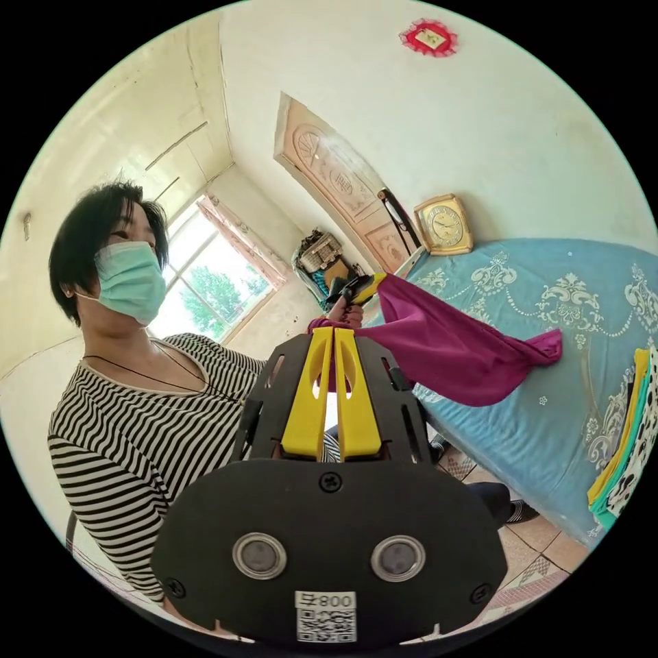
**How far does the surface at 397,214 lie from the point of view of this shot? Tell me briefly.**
Somewhere near 1.34 m.

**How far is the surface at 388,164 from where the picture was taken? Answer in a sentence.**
The camera is 1.01 m from the surface at 388,164.

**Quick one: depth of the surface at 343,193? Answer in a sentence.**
The camera is 1.73 m from the surface at 343,193.

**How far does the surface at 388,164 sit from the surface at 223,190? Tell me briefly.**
approx 3.02 m

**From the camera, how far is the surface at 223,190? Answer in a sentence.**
I'd estimate 2.48 m.

